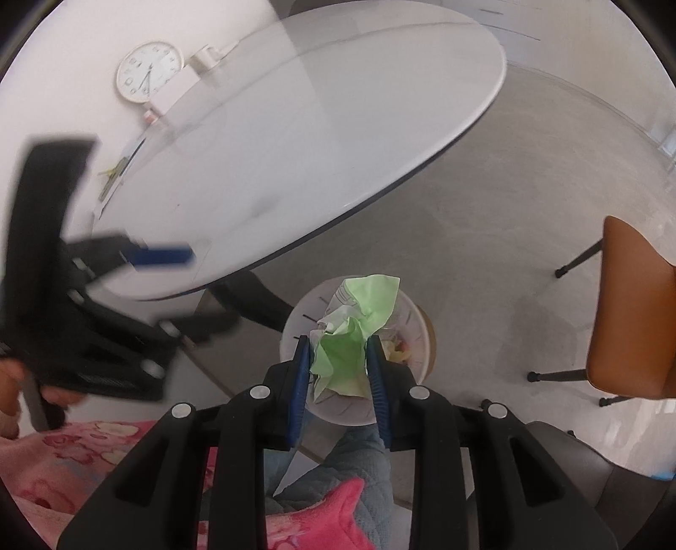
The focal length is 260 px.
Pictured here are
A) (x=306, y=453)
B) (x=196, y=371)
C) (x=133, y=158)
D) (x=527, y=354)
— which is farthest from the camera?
(x=196, y=371)

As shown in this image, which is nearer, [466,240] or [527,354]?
[527,354]

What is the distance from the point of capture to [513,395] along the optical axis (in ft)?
2.329

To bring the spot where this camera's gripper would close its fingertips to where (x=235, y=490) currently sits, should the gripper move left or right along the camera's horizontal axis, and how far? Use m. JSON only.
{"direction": "left", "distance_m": 0.024}

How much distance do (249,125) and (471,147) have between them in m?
1.152

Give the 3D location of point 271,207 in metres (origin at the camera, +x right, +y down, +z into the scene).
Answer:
(-0.070, -0.075, 0.265)

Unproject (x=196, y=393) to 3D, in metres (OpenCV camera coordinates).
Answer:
(-0.618, 0.506, 0.944)

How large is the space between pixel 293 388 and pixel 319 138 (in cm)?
28.5

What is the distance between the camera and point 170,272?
292 millimetres

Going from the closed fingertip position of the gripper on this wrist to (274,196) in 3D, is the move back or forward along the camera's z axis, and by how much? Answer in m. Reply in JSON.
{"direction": "forward", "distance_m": 0.139}

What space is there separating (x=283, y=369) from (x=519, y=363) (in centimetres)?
97.8

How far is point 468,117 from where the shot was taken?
228 mm

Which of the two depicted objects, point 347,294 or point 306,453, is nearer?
point 347,294

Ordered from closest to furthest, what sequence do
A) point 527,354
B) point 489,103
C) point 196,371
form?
1. point 489,103
2. point 527,354
3. point 196,371

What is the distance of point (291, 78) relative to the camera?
1.226 feet

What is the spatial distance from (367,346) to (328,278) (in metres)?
0.956

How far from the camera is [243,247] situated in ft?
0.850

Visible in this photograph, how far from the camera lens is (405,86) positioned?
0.897 feet

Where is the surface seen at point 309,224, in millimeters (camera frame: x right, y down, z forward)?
(-26, -51, 242)

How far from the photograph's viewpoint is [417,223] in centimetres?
102.8

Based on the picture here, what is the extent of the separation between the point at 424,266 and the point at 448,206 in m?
0.295

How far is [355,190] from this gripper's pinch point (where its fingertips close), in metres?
0.163

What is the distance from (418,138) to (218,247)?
0.249 metres

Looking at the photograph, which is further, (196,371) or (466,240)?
(196,371)

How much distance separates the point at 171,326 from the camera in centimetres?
11.1

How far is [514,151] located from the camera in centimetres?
97.6

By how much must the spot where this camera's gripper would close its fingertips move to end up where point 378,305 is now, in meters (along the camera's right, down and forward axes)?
(0.021, -0.023, 0.005)
